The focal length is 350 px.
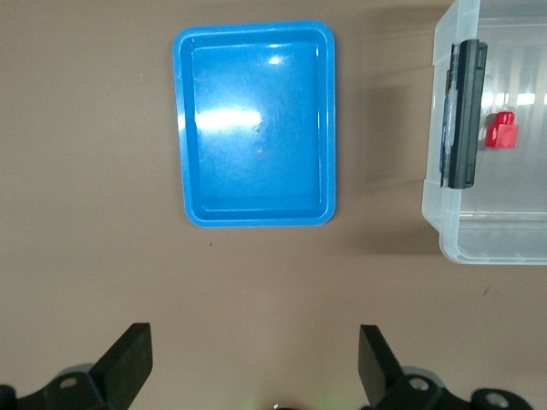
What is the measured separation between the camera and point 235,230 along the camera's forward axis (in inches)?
25.81

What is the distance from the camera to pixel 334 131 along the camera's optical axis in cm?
59.3

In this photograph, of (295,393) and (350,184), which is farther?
(295,393)

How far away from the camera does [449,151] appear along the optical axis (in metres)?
0.451

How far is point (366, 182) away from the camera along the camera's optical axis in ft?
2.049

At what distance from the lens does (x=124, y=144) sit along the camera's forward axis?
0.642 meters

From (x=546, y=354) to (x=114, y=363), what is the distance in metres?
0.821

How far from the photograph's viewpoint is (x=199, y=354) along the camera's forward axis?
0.706 meters

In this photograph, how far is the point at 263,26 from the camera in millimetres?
567

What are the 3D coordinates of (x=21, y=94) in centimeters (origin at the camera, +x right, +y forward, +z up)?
(-45.3, 63.9, 19.9)

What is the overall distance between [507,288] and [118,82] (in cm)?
79.6

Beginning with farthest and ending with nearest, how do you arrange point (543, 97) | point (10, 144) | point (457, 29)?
point (10, 144) → point (543, 97) → point (457, 29)

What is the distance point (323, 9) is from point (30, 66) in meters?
0.519

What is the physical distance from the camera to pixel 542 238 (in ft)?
1.887

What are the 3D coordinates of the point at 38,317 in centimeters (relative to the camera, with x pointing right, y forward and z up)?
(-48.0, 71.6, -23.0)

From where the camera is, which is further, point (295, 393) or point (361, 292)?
point (295, 393)

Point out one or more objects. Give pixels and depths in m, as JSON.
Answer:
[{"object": "blue tray", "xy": [256, 137], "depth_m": 0.623}, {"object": "red block", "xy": [501, 130], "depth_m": 0.555}, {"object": "box", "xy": [457, 244], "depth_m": 0.463}]

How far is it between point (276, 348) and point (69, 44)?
26.51 inches
